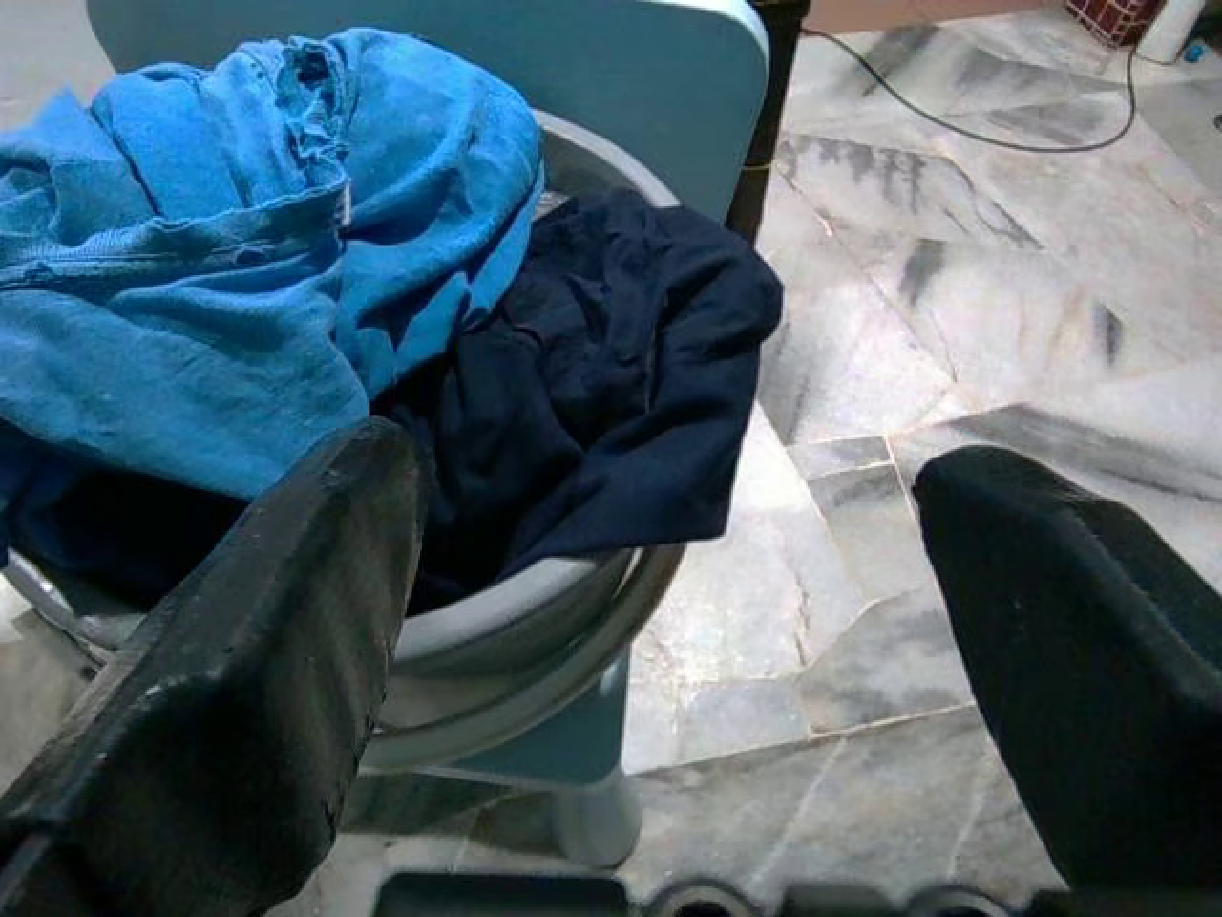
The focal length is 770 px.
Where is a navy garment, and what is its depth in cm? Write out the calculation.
Position in the image: (583, 419)
Endpoints: (417, 425), (767, 337)
Size in pixels = sqrt((767 - 417)**2 + (425 - 337)**2) = 361 px
True size ~ 14.8 cm
Distance from the camera = focal length * true size / size in pixels = 770 * 14.8 / 361 = 31.6 cm
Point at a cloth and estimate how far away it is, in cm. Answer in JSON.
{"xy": [243, 239], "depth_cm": 24.5}
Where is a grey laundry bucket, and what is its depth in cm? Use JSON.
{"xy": [461, 705], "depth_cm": 34.6}
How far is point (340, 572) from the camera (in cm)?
7.2
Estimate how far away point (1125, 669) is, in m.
0.065
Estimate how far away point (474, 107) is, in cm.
34.1
